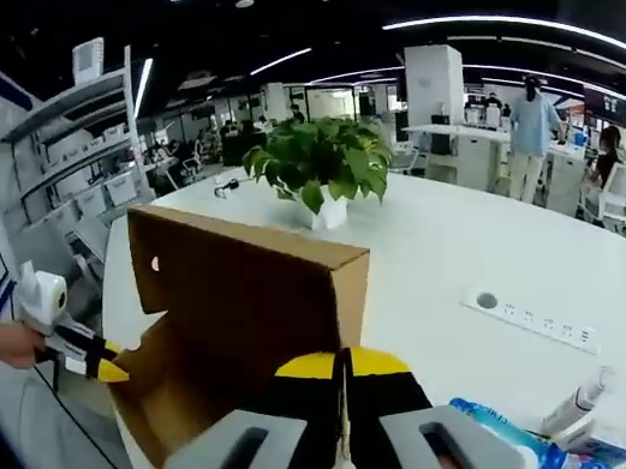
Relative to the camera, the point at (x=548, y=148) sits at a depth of 1.5 m.
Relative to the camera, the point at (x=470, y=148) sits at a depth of 2.4 m.
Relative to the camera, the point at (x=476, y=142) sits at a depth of 2.3 m.
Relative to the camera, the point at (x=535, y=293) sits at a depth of 0.3 m.
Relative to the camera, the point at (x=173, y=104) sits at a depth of 4.5 m.
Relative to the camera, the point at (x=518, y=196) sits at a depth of 1.9 m.
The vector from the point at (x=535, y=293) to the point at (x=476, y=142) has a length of 2.7 m.
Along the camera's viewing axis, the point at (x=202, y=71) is 4.5 m out.
